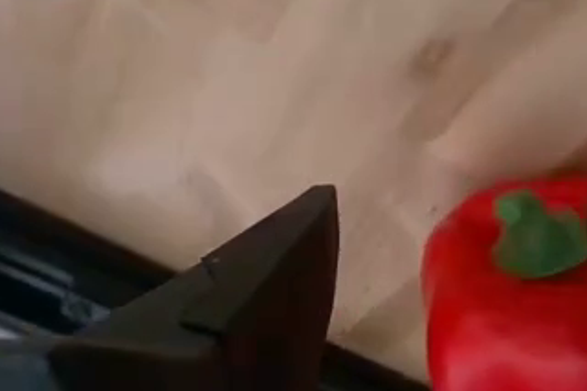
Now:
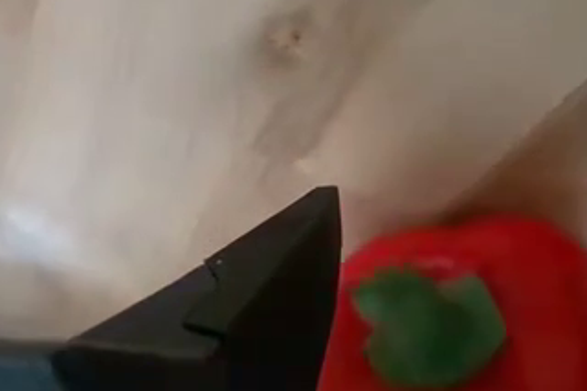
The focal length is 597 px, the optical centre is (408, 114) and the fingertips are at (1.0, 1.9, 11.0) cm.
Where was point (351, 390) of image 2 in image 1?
[479, 275]
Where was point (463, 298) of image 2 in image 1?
[564, 222]
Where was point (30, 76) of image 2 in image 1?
[259, 70]
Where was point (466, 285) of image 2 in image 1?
[566, 215]
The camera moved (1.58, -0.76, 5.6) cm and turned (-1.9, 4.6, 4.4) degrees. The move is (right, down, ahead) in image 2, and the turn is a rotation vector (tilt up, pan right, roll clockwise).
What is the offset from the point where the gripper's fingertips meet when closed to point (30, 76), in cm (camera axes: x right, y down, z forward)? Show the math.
Same point in image 1: (259, 70)
Lens distortion: small
With the camera's turn undone = (259, 70) rotated by (1.9, -4.6, -4.4) degrees = (203, 63)
Parallax in x = 203 − 30 = 173 px
Pixels from centre = 203 − 408 = -205 px
Depth = (focal length × move right − pixels from centre × move ahead) ÷ parallax = (597 × 1.58 − (-205) × 5.6) ÷ 173 = (943.26 − (-1148)) ÷ 173 = 2091.26 ÷ 173 = 12.1 cm
Right of the camera = (x − centre x) × depth ÷ focal length = (30 − 408) × 12.1 ÷ 597 = -7.7 cm
Down from the camera = (y − centre y) × depth ÷ focal length = (76 − 114) × 12.1 ÷ 597 = -0.8 cm
From the fingertips = (right, down, depth) − fingertips = (-7.7, -0.8, 12.1) − (1.0, 1.9, 11.0) = (-8.7, -2.7, 1.1) cm
Between the fingers? no
